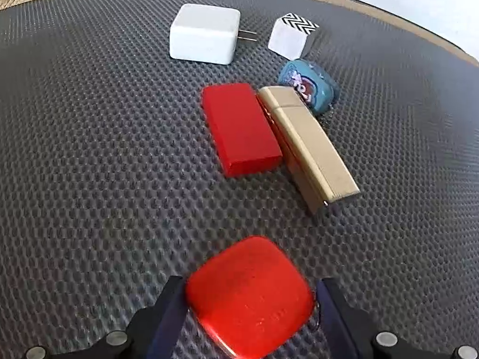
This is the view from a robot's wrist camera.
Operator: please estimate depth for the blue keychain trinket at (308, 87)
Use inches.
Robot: About 7.4 inches from the camera.
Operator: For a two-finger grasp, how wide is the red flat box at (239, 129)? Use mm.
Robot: 37 millimeters wide.
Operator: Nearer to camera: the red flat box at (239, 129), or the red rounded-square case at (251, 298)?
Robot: The closer one is the red rounded-square case.
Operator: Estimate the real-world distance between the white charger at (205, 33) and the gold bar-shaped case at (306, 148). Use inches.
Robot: Around 4.6 inches.
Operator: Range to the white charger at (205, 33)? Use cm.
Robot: 18.6 centimeters or so.
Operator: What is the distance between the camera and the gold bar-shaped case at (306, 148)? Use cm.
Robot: The depth is 16.8 centimeters.
